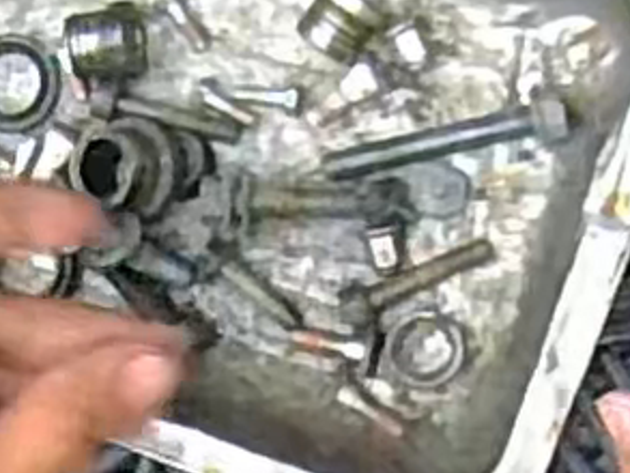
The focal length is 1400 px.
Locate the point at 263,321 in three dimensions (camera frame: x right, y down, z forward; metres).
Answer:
(-0.016, 0.027, 0.440)

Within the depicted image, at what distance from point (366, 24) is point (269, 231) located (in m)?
0.071

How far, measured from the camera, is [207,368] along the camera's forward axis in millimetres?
437

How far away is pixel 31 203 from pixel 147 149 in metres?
0.107

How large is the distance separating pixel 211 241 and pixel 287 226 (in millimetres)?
25

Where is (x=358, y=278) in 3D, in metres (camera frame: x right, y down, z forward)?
(0.013, 0.013, 0.444)

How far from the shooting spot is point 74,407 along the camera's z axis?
1.000 feet

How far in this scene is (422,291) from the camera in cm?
43.7

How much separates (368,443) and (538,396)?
6.0 centimetres

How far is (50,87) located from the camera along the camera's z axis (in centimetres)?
44.7

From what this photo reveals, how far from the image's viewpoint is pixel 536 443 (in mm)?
402

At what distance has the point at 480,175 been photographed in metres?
0.441

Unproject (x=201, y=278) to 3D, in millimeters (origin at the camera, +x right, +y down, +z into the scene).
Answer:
(-36, 13, 436)

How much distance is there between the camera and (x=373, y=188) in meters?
0.438

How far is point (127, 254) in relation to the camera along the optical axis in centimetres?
42.3

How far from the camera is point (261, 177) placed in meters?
0.449

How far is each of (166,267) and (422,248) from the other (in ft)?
0.263
